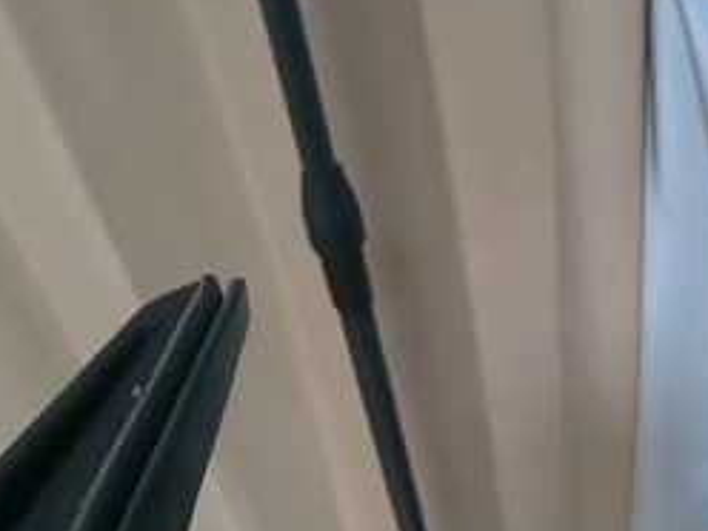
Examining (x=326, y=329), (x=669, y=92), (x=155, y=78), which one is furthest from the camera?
(x=326, y=329)

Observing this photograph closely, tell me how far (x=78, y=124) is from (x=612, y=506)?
0.614m

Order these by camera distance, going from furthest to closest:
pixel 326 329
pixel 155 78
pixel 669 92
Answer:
pixel 326 329
pixel 155 78
pixel 669 92

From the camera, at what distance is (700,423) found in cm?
76.7

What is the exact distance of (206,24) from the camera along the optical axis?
28.96 inches

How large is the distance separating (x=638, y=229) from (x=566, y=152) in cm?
8.0

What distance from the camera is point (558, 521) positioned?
1.036m

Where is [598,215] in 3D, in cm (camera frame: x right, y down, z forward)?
(18.4, -3.8, 69.9)

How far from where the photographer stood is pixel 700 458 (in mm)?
791

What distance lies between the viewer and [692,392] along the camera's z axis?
0.747m

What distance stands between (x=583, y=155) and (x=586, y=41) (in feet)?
0.295

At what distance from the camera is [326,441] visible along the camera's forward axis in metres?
1.012

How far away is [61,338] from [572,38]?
1.813ft

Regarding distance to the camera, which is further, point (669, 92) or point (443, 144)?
point (443, 144)

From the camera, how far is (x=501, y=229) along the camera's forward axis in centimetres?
80.6

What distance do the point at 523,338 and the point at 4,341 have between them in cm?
47.0

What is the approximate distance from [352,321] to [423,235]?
0.236 m

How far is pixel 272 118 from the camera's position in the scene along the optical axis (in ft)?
2.525

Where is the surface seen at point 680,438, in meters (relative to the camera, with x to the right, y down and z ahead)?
(0.282, 0.149, 0.775)

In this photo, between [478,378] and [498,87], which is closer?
[498,87]

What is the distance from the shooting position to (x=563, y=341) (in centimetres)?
84.5

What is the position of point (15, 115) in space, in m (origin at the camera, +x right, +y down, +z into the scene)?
(-0.233, -0.103, 0.717)
